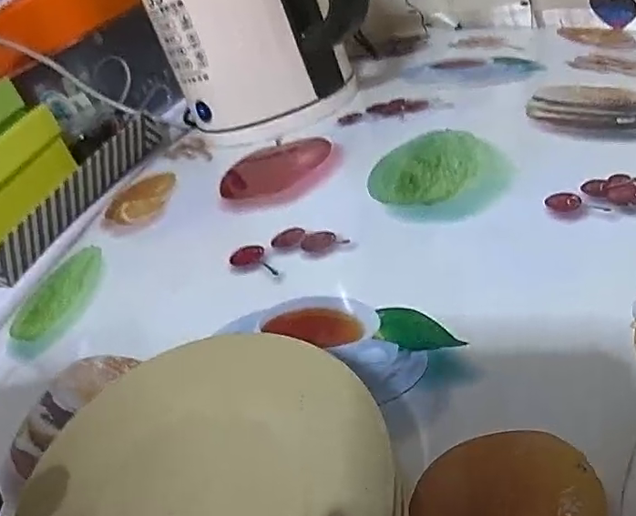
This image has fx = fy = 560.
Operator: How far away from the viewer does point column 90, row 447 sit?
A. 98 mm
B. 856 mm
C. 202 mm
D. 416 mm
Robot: C
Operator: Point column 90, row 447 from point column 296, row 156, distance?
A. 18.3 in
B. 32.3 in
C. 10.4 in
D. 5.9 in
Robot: C
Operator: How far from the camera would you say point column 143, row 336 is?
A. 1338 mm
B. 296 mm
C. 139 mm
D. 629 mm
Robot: B
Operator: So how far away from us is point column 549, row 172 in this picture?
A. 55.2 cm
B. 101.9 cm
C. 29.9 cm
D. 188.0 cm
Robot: C
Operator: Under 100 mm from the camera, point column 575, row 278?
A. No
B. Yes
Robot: A
